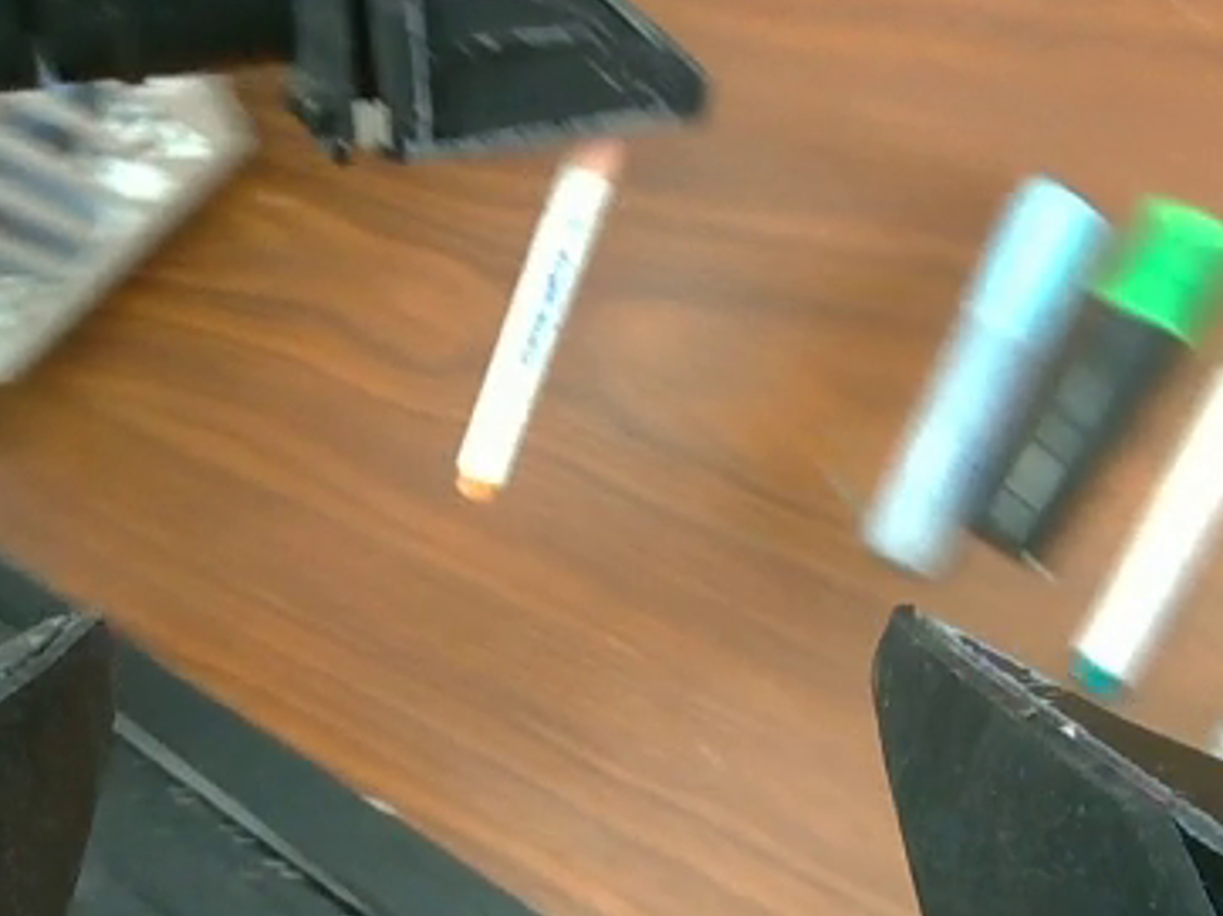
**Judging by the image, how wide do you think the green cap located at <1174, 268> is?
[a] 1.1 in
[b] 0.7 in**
a

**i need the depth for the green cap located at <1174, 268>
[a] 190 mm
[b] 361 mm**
b

